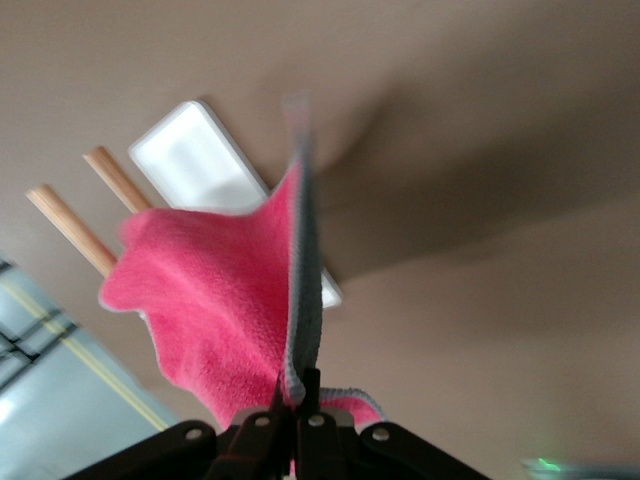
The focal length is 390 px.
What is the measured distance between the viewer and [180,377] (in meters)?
0.20

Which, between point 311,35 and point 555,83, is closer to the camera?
point 555,83

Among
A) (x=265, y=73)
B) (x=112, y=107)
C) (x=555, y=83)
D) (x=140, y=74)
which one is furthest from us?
(x=112, y=107)

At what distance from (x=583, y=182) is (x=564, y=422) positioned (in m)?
0.28

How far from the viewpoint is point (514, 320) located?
0.35 meters

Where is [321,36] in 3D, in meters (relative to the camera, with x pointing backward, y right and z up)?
(-0.270, -0.001, 0.146)

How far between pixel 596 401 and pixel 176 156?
1.542 ft

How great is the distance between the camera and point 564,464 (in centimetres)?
44.6

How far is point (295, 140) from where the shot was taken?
32.0 cm

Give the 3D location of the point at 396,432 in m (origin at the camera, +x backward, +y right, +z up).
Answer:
(-0.110, 0.021, -0.054)

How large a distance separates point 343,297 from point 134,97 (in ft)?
0.90

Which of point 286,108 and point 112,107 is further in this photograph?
point 112,107

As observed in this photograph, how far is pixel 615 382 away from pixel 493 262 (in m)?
0.17

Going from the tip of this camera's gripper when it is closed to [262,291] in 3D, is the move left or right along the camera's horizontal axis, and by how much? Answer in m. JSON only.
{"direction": "left", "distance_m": 0.020}

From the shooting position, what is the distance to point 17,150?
1.423ft

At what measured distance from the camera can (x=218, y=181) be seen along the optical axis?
1.182 feet

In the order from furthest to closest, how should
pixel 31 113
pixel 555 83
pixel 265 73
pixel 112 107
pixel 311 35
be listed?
1. pixel 31 113
2. pixel 112 107
3. pixel 265 73
4. pixel 311 35
5. pixel 555 83

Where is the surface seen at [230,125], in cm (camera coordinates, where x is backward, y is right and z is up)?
(-33.1, -7.9, 10.2)

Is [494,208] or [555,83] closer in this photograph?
[555,83]

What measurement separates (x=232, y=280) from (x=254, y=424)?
3.55 inches

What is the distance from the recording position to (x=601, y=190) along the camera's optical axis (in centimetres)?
27.0

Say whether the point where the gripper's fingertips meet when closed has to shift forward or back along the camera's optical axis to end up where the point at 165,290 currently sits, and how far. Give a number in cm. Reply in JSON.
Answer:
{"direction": "forward", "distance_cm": 4.7}

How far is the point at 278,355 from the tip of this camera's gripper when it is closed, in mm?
17

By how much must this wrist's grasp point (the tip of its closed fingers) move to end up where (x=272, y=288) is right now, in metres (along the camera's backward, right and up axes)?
(-0.033, -0.015, 0.040)

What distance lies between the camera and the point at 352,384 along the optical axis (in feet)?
1.58

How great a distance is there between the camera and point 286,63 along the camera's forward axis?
28.8 centimetres

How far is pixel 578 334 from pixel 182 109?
401 mm
